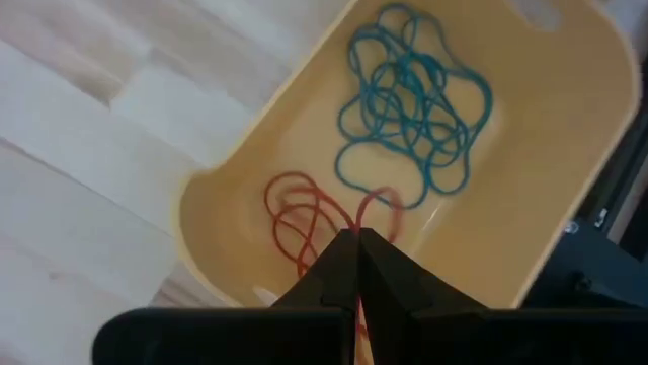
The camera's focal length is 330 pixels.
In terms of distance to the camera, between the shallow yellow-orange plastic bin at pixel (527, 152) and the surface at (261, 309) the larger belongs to the shallow yellow-orange plastic bin at pixel (527, 152).
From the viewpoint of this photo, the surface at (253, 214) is 20.0 cm away.
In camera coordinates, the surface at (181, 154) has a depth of 19.5 cm.
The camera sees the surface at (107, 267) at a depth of 18.7 cm.
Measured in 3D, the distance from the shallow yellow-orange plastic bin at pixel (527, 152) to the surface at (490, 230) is 5.2 cm.
